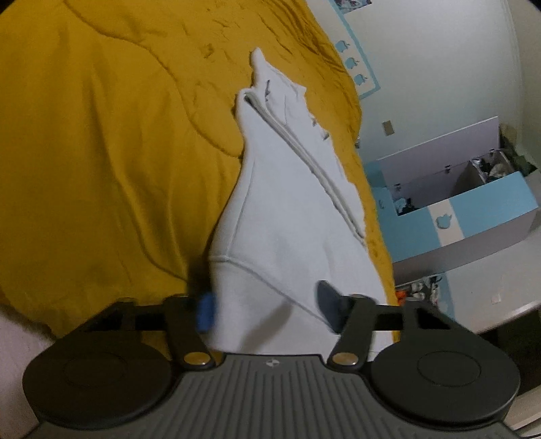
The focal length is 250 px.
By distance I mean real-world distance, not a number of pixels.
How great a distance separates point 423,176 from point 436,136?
0.58 meters

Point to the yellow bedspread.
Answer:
(101, 152)

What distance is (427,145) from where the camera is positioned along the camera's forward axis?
1889mm

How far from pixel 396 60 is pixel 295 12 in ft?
3.72

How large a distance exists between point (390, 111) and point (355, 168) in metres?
1.55

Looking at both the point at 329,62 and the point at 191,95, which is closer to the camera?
the point at 191,95

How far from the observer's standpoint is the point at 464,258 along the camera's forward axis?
1814 millimetres

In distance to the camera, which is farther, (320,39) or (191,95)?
(320,39)

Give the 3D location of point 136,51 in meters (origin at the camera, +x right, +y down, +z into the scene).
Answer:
(-0.077, -0.098, 0.100)

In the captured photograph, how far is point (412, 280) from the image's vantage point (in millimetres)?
2083

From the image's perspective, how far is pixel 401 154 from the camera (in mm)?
2020

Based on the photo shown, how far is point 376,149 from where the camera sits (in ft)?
8.29

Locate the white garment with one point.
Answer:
(281,209)

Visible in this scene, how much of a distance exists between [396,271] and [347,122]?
1.27m

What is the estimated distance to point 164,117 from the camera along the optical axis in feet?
0.37

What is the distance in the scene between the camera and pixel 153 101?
0.352ft

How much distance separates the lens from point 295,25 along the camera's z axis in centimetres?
123.2

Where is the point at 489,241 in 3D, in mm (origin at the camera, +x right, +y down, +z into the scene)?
(1844, 120, 1613)
